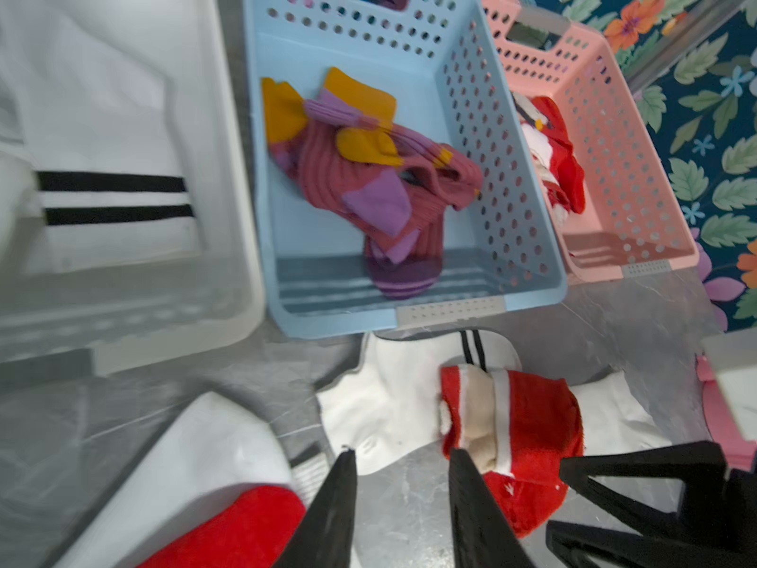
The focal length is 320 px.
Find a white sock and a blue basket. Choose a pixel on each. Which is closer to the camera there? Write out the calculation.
White sock: pixel (381, 403), depth ≈ 24.0 cm
Blue basket: pixel (422, 54), depth ≈ 34.5 cm
Depths: 24.0 < 34.5
Closer: white sock
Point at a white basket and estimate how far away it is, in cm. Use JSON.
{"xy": [145, 314], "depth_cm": 19.9}
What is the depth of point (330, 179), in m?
0.217
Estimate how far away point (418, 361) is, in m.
0.265
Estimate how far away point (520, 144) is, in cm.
26.9
